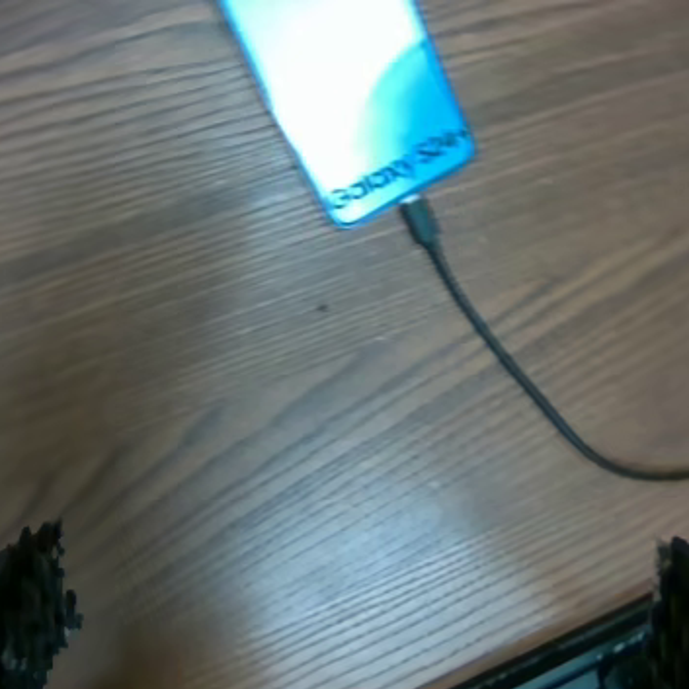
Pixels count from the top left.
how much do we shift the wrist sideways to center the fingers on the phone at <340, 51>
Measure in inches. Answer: 0.4 in to the left
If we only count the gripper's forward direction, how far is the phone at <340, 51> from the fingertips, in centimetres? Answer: 23.0 cm
